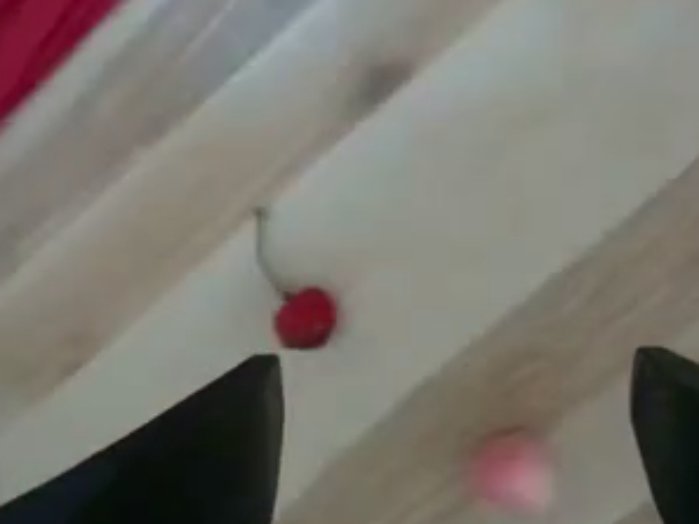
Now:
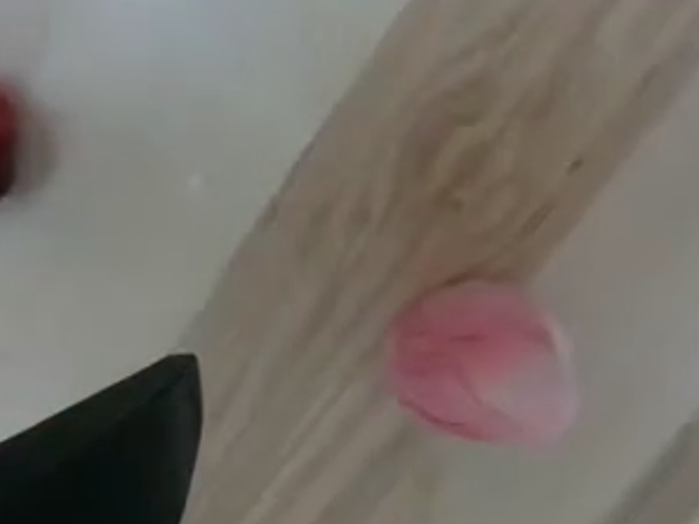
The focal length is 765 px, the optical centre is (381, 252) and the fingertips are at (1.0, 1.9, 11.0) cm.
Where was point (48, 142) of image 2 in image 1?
[343, 325]
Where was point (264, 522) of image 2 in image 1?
out of view
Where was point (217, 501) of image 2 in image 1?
[355, 513]
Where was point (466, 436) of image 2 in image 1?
[497, 504]
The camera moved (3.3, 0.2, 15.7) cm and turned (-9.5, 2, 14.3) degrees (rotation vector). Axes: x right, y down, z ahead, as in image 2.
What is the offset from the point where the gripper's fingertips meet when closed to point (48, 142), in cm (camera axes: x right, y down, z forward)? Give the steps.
In image 1: (343, 325)
Lens distortion: small
Without the rotation = (343, 325) rotated by (9.5, -2, -14.3) degrees = (320, 210)
Parallax in x = 320 - 48 = 272 px
Pixels from centre = 320 - 381 = -61 px
Depth = (focal length * move right - pixels from centre * move ahead) / parallax = (765 * 3.3 - (-61) * 15.7) / 272 = (2524.5 - (-957.7)) / 272 = 3482.2 / 272 = 12.8 cm
Right of the camera = (x - centre x) * depth / focal length = (48 - 381) * 12.8 / 765 = -5.6 cm
Down from the camera = (y - centre y) * depth / focal length = (142 - 252) * 12.8 / 765 = -1.8 cm
From the fingertips = (right, down, depth) - fingertips = (-5.6, -1.8, 12.8) - (1.0, 1.9, 11.0) = (-6.6, -3.7, 1.8) cm
Is that point where the fingertips would close? no
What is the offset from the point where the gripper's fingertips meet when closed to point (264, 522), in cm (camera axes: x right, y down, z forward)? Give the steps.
In image 1: out of view, so can't triangulate
Depth by eye ≈ 14.9 cm
Right of the camera = (x - centre x) * depth / focal length = (264 - 381) * 14.9 / 765 = -2.3 cm
Down from the camera = (y - centre y) * depth / focal length = (522 - 252) * 14.9 / 765 = 5.3 cm
From the fingertips = (right, down, depth) - fingertips = (-2.3, 5.3, 14.9) - (1.0, 1.9, 11.0) = (-3.3, 3.4, 3.9) cm
Is that point where the fingertips would close? no
